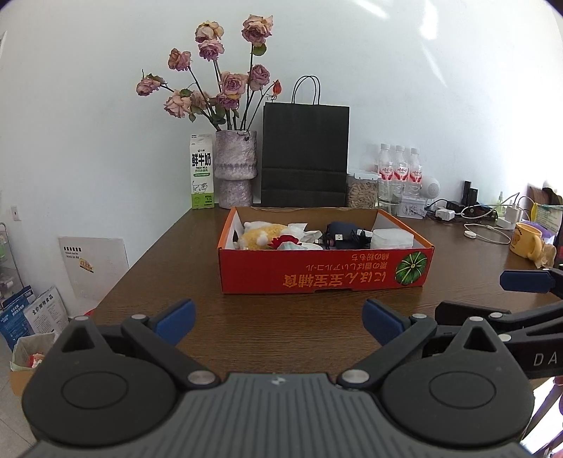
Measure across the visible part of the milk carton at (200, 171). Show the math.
Actual size: about 7.0 cm
Opposite edges: (190, 172), (213, 171)
Apparent size = sqrt((213 - 190)^2 + (172 - 171)^2) = 23 px
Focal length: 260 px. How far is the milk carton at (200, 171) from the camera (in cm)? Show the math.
Distance from the camera = focal length * actual size / apparent size = 260 * 7.0 / 23 = 79.1 cm
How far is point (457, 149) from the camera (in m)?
0.815
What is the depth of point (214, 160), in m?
0.760
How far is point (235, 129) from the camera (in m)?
0.699
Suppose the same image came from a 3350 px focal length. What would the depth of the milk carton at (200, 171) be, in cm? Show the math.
Distance from the camera = focal length * actual size / apparent size = 3350 * 7.0 / 23 = 1019.6 cm
